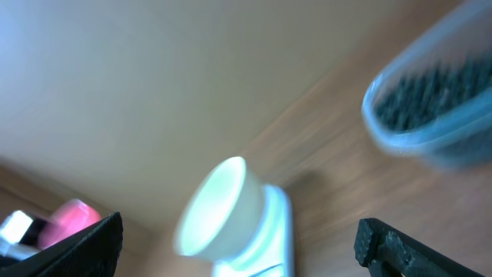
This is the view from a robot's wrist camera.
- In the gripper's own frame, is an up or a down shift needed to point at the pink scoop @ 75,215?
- To aim directly at the pink scoop @ 75,215, the end effector must shift, in its own frame, down.
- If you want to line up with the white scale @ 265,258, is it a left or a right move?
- Right, I think.
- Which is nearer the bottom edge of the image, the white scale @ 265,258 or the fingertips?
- The white scale @ 265,258 is closer to the bottom edge than the fingertips.
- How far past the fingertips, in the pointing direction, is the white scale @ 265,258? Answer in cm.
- 15.8 cm forward.
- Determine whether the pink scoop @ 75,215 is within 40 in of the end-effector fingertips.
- Yes.
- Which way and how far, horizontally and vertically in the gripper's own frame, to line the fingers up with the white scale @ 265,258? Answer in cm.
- Aligning the claw with the white scale @ 265,258 in gripper coordinates takes 2.8 cm right and 20.7 cm down.
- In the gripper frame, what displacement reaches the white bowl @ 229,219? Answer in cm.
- Using the gripper's own axes, the move from the fingertips to the white bowl @ 229,219 is 1.9 cm left, 15.1 cm down and 16.9 cm forward.
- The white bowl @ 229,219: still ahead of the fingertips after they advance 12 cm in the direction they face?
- Yes.
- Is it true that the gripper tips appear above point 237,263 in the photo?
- Yes.
